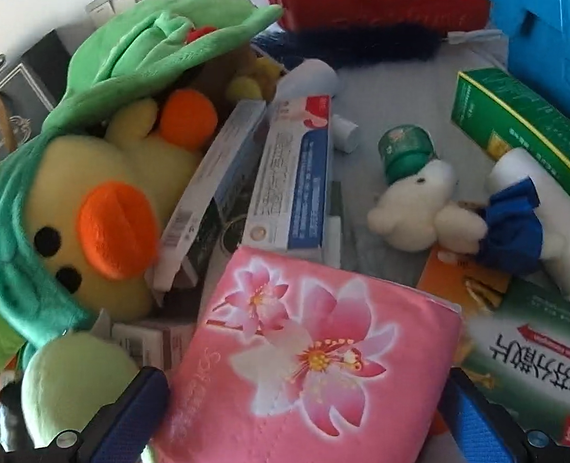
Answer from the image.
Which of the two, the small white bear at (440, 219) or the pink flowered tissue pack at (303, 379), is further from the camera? small white bear
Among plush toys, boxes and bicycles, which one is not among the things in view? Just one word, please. Bicycles
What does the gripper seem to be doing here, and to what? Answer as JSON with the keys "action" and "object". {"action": "grasping or holding", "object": "pink packet with a flower print"}
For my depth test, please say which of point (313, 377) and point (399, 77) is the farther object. point (399, 77)
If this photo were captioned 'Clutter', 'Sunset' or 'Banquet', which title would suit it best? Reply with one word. Clutter
